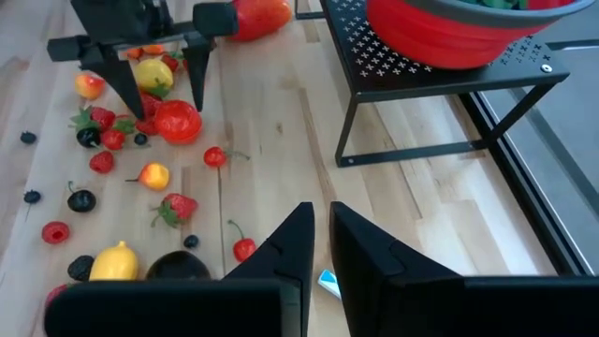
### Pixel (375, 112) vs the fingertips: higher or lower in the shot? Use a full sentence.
Pixel (375, 112) is higher in the shot.

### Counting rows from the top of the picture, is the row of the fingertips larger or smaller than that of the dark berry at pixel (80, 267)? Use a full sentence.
The row number is smaller for the fingertips.

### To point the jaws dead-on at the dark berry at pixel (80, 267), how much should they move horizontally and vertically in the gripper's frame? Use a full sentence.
The in-plane displacement from the gripper axis to the dark berry at pixel (80, 267) amounts to 22 cm left and 14 cm down.

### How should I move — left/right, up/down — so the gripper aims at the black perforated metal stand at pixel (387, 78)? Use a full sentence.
Before approaching the black perforated metal stand at pixel (387, 78), the arm must first move 7 cm right and 4 cm up.

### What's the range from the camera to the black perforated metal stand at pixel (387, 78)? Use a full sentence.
The distance from the camera to the black perforated metal stand at pixel (387, 78) comes out to 28 cm.

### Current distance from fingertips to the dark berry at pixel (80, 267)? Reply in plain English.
Straight-line range from the fingertips to the dark berry at pixel (80, 267): 30 cm.

